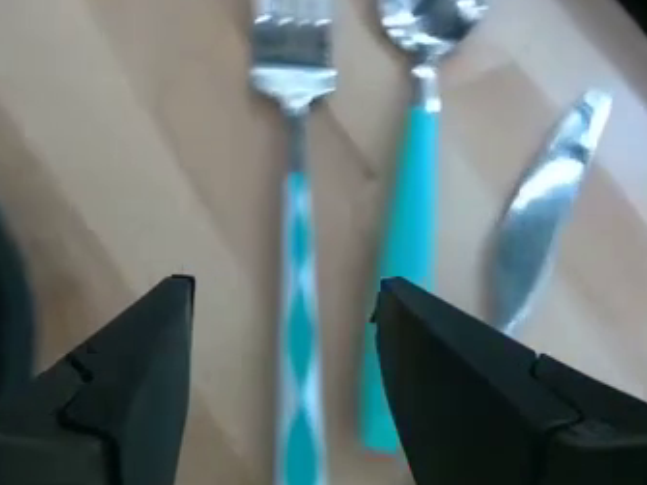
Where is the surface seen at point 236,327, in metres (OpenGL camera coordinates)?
(-0.028, -0.027, -0.201)

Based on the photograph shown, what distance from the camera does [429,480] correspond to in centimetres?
8.9

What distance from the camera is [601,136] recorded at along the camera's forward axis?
0.820 ft

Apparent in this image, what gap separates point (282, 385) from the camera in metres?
0.190

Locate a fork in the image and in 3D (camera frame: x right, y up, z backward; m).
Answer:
(296, 190), at (-0.010, 0.017, -0.209)

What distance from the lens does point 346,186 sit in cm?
22.2

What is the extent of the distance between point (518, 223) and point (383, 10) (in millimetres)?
91

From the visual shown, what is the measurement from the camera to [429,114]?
22.4cm

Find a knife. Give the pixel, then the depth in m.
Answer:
(541, 217), 0.231 m

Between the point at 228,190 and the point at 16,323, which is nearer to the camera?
the point at 16,323

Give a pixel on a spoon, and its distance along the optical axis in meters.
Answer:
(425, 89), 0.233 meters

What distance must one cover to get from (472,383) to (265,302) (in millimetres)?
136

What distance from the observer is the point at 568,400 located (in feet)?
0.224

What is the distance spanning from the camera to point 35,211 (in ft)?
0.641

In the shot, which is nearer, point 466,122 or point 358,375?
point 358,375

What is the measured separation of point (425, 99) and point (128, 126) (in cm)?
10.6

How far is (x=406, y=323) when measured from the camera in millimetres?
92

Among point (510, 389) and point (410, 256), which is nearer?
point (510, 389)

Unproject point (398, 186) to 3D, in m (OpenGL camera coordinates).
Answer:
(0.024, 0.019, -0.217)

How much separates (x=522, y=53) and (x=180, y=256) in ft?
0.504
